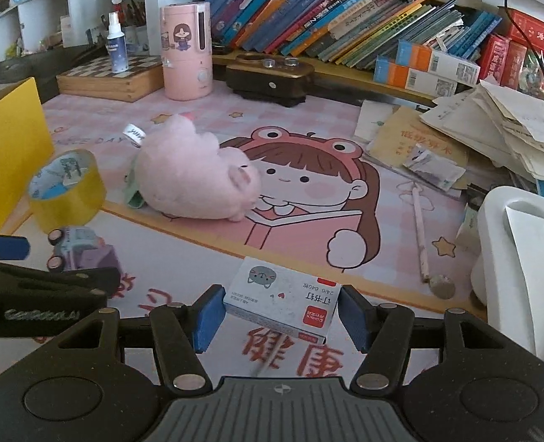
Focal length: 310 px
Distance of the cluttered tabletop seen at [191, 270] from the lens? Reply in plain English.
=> The distance from the camera to the cluttered tabletop seen at [191, 270] is 9.2 in.
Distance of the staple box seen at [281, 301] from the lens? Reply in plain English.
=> The distance from the camera to the staple box seen at [281, 301] is 5.4 in.
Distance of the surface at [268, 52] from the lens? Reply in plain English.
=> The distance from the camera to the surface at [268, 52] is 22.4 in.
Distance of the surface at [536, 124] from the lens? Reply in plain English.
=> The distance from the camera to the surface at [536, 124] is 9.7 in.
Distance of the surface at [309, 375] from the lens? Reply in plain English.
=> The distance from the camera to the surface at [309, 375] is 7.0 in.
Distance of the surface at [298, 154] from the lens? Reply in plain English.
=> The distance from the camera to the surface at [298, 154] is 14.1 in.
